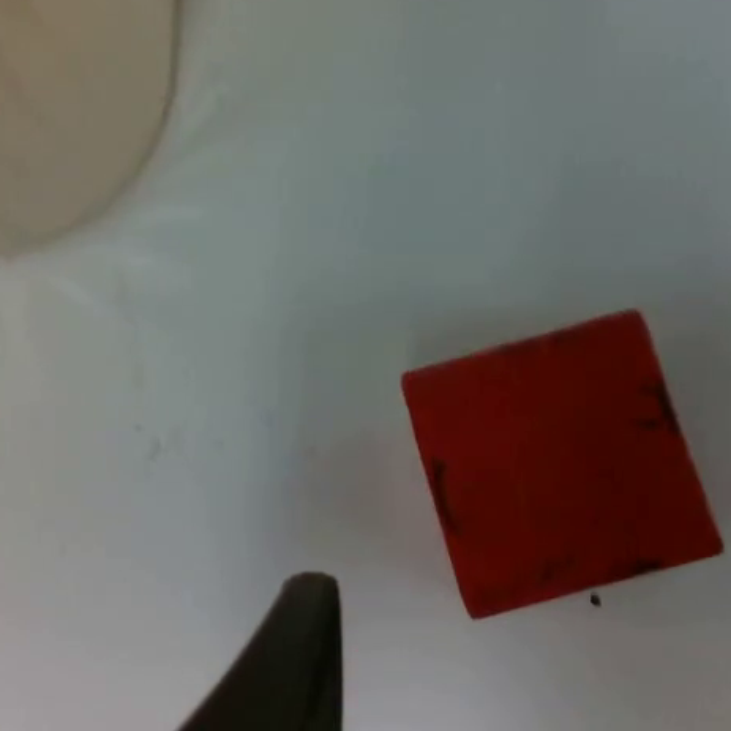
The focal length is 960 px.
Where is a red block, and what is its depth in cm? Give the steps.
Position in the image: (558, 458)
Endpoints: (434, 500), (681, 429)
Apparent span = sqrt((681 - 434)^2 + (500 - 429)^2) = 257 px
Physical span: about 4.9 cm
Distance from the camera = focal length * physical span / apparent span = 960 * 4.9 / 257 = 18.3 cm
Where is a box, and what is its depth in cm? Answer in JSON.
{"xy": [11, 109], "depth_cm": 19.2}
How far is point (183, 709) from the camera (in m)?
0.232
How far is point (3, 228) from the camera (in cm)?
24.0
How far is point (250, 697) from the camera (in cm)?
8.5
